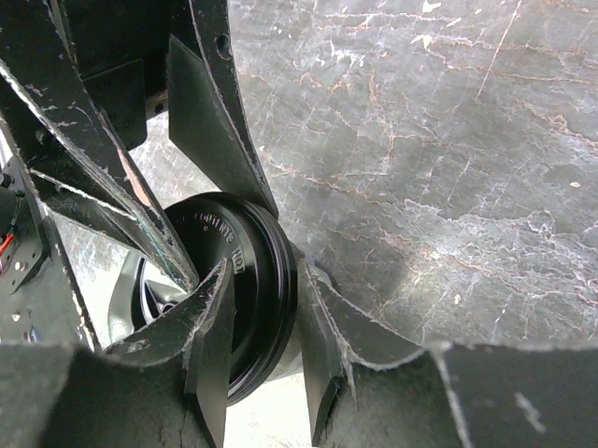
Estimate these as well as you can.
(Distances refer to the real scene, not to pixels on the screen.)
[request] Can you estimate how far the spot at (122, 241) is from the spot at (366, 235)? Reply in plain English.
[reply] ~13.3 centimetres
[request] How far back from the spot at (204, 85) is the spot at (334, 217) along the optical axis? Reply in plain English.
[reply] 8.6 centimetres farther.
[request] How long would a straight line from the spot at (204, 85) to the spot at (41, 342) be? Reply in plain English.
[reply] Straight line: 33.2 centimetres.
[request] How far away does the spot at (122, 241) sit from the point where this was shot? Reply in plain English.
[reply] It's roughly 16.8 centimetres from the lens.
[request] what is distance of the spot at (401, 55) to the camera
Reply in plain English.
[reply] Maybe 26.1 centimetres.
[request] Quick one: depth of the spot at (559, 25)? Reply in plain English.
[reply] The camera is 21.8 centimetres from the spot at (559, 25).
